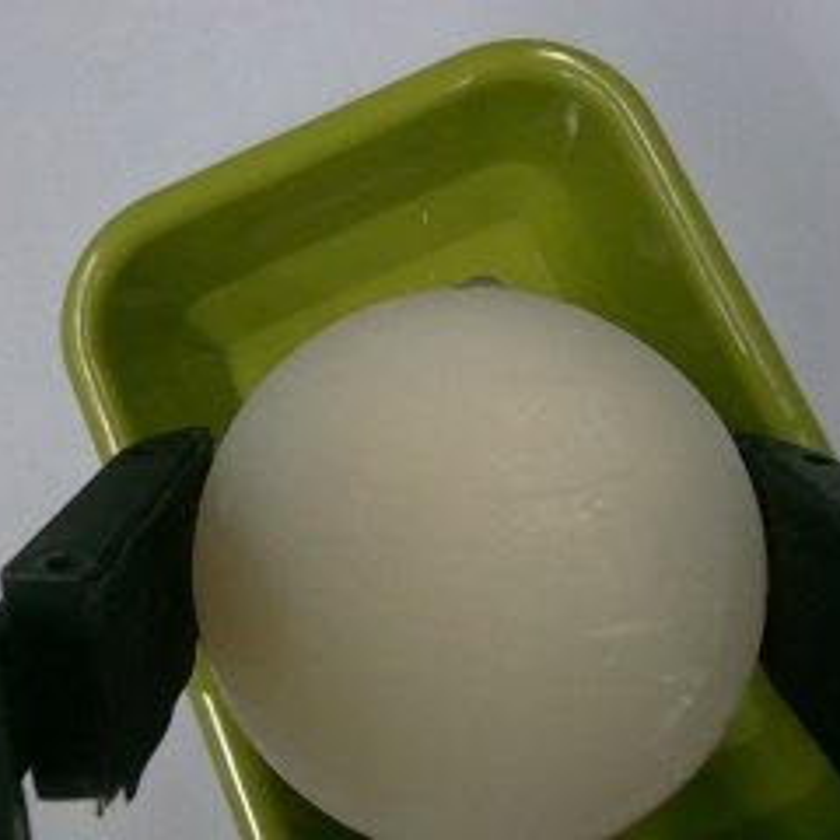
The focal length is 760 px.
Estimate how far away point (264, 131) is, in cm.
15.2
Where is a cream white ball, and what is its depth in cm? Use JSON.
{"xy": [481, 530], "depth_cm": 7.1}
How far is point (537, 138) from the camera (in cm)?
12.1
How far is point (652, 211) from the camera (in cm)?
10.8
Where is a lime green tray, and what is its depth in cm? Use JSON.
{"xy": [498, 169], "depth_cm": 12.7}
